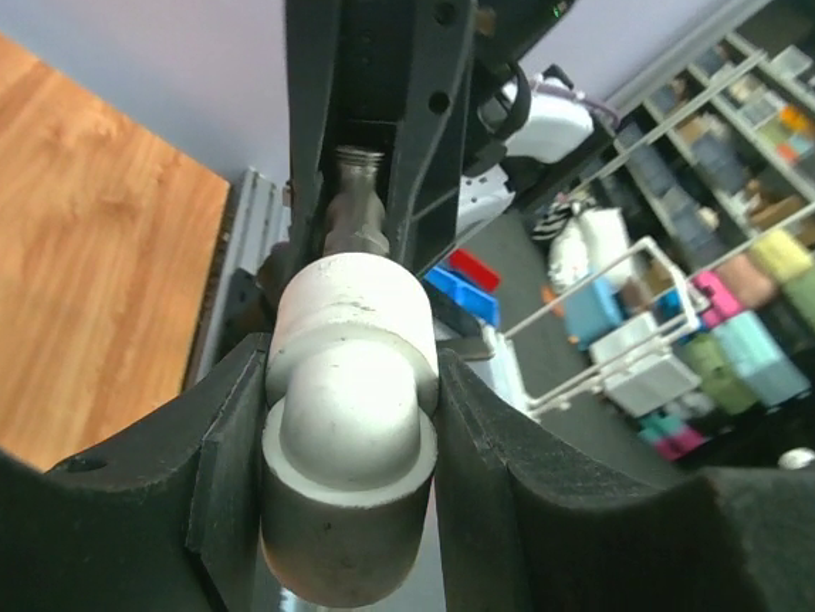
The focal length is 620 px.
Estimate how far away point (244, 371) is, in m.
0.12
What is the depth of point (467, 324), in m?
1.03
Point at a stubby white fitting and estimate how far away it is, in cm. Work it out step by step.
Pixel: (351, 371)
Endpoints: (264, 428), (433, 432)
Span in the image = √((433 - 264)² + (432 - 428)²) = 169 px
Physical span ≈ 3.1 cm
Depth = focal length × physical span / span in the image = 620 × 3.1 / 169 = 11.4 cm
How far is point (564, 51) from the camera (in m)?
0.75
